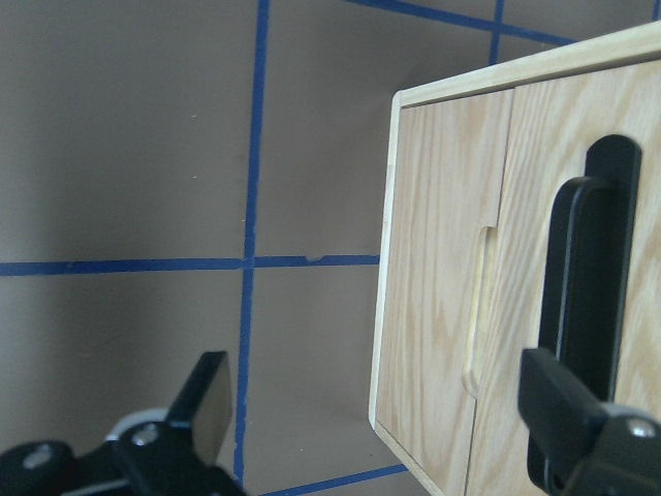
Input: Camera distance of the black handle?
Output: 236 mm
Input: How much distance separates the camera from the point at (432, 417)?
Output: 393 mm
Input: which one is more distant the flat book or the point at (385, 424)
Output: This photo doesn't show any flat book.
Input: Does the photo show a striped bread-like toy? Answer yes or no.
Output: no
